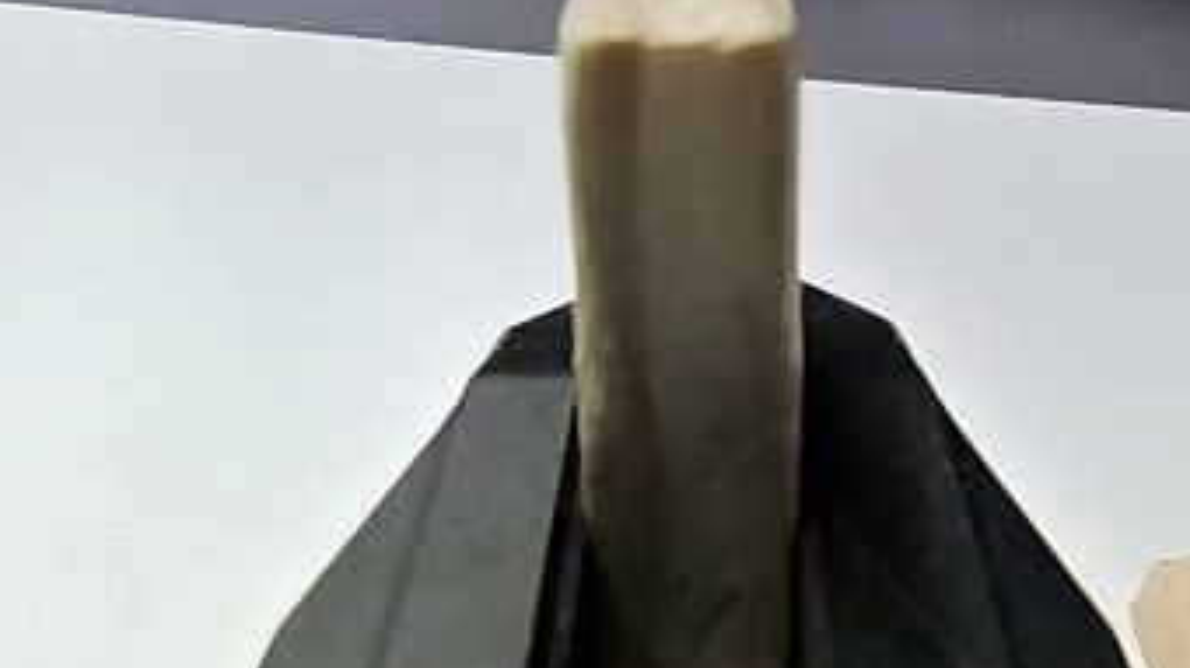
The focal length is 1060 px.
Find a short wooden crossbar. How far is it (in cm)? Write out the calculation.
Position in the image: (684, 225)
Endpoints: (580, 451), (801, 448)
Size in the image = sqrt((801 - 580)^2 + (451 - 448)^2) = 221 px
Real size ≈ 1.3 cm
Depth = focal length * real size / size in the image = 1060 * 1.3 / 221 = 6.2 cm
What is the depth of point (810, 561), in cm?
6.4
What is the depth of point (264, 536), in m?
0.18
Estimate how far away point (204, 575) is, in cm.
17.7
